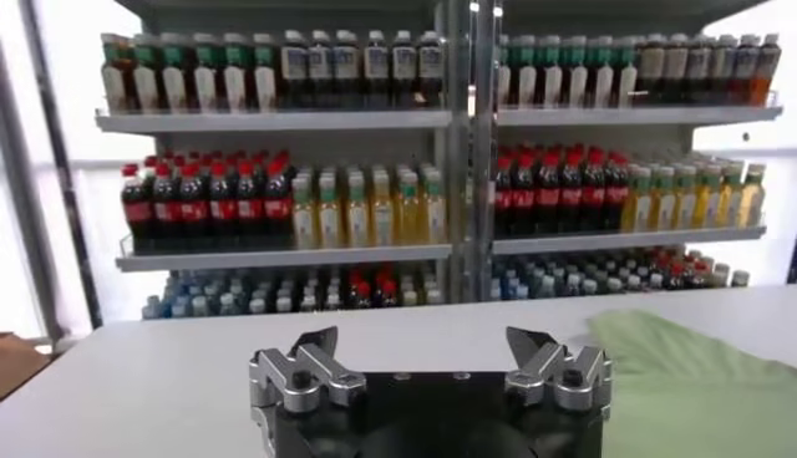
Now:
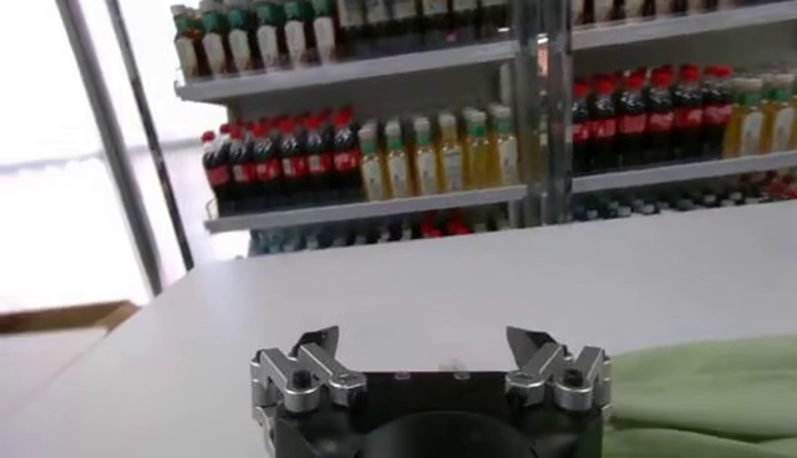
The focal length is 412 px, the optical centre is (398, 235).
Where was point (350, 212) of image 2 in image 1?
[278, 259]
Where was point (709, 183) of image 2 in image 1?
[610, 251]
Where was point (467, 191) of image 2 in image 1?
[396, 246]
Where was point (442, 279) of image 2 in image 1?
[358, 361]
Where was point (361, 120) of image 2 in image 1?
[297, 166]
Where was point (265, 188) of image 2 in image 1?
[189, 229]
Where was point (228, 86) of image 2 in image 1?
[158, 122]
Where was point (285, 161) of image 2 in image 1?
[214, 203]
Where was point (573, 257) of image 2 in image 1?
[482, 342]
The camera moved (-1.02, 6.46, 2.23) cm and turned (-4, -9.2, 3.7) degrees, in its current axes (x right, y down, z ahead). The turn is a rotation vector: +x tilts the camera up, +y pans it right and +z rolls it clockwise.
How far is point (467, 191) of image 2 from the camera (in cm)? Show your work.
Match in image 1: (396, 246)
Lens distortion: small
Corrected for the turn = (396, 246) rotated by (4, 9.2, -3.7) degrees = (462, 215)
Shift in y = 215 - 191 = 24 px
Pixels from centre = 215 - 235 = -20 px
Depth = (focal length × move down - pixels from centre × move ahead) / shift = (412 × 6.46 - (-20) × 2.23) / 24 = (2661.52 - (-44.6)) / 24 = 2706.12 / 24 = 112.8 cm
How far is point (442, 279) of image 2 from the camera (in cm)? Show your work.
Match in image 1: (358, 361)
Lens distortion: small
Corrected for the turn = (358, 361) rotated by (4, 9.2, -3.7) degrees = (432, 330)
Shift in y = 330 - 279 = 51 px
Pixels from centre = 330 - 235 = 95 px
Depth = (focal length × move down - pixels from centre × move ahead) / shift = (412 × 6.46 - 95 × 2.23) / 51 = (2661.52 - 211.85) / 51 = 2449.67 / 51 = 48.0 cm
